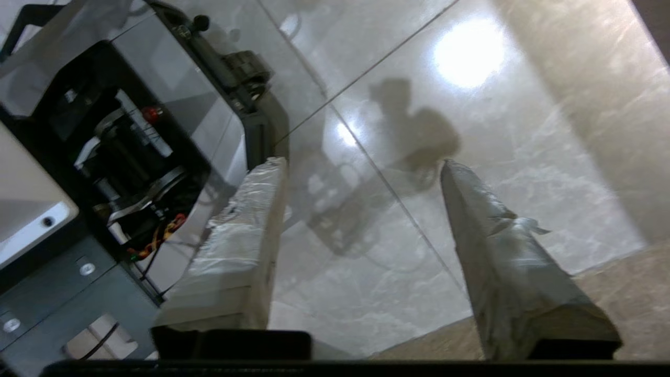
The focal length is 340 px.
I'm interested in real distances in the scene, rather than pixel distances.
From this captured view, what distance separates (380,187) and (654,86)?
0.462 m

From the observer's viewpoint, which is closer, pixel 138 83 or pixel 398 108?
pixel 138 83

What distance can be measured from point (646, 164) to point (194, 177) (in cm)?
73.4

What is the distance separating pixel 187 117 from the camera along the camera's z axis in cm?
50.9

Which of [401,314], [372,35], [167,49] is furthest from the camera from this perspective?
[401,314]

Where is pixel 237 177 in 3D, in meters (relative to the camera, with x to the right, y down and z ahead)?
(-0.151, -0.019, 0.524)

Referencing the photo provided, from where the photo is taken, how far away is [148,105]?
522 millimetres

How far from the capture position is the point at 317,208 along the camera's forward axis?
749 millimetres

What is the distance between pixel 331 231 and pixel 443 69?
0.396 meters

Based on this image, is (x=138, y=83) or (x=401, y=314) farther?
(x=401, y=314)

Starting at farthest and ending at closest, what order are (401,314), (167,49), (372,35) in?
(401,314) > (372,35) > (167,49)

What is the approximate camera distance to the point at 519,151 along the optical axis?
603 mm

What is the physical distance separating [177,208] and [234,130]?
7.15 inches

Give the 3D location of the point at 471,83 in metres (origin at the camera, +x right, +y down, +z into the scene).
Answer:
(0.237, -0.186, 0.591)

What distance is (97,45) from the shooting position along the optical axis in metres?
0.513

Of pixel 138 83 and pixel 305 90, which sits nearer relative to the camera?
pixel 138 83

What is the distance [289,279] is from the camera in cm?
82.5

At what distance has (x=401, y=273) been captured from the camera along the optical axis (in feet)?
2.448

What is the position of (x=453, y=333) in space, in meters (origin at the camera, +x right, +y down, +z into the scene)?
(0.256, 0.313, 0.741)

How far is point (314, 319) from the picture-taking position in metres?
0.839

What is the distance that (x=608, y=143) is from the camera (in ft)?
1.837

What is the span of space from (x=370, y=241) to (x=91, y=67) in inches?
23.03

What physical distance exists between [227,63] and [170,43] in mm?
98
